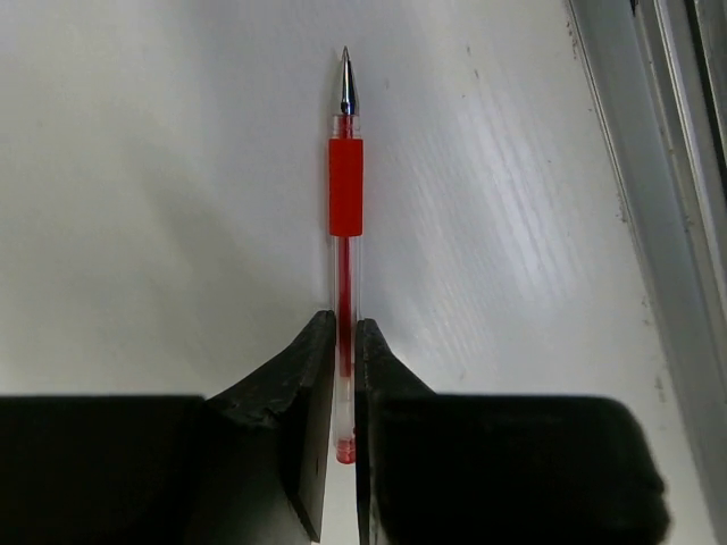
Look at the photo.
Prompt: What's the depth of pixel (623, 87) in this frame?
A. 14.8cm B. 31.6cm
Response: A.

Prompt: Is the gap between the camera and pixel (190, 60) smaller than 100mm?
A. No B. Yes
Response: A.

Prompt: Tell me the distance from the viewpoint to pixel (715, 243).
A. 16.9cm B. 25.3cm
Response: A.

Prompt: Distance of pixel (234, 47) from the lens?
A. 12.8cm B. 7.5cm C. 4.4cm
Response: A.

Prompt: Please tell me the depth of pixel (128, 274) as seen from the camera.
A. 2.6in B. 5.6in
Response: B.

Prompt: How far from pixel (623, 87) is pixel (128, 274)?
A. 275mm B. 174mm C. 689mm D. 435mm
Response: B.

